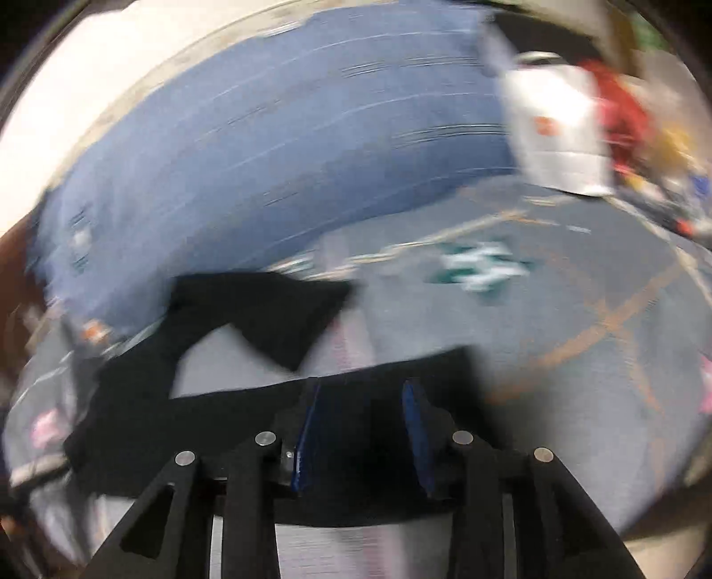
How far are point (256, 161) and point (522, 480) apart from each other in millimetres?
494

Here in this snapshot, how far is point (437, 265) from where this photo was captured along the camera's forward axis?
0.269 meters

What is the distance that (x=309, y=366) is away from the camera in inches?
9.04

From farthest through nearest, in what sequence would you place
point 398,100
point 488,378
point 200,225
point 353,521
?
point 200,225 > point 398,100 > point 488,378 > point 353,521

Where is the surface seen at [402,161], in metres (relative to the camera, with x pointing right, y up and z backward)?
(0.075, 0.255, -0.404)

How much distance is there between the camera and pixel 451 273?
0.256 m

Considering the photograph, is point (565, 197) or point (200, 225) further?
point (200, 225)

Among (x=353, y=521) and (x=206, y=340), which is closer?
(x=353, y=521)

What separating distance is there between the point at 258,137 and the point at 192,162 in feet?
0.424

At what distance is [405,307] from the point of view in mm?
241

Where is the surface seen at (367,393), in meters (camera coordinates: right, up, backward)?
(0.007, -0.056, -0.192)

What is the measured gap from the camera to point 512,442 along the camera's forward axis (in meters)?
0.141

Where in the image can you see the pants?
(266,307)

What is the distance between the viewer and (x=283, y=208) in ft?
1.384

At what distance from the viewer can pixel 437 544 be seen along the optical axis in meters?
0.117

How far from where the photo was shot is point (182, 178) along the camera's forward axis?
1.224ft

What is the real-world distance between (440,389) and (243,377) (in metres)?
0.179

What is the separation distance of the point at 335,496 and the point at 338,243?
0.328 meters
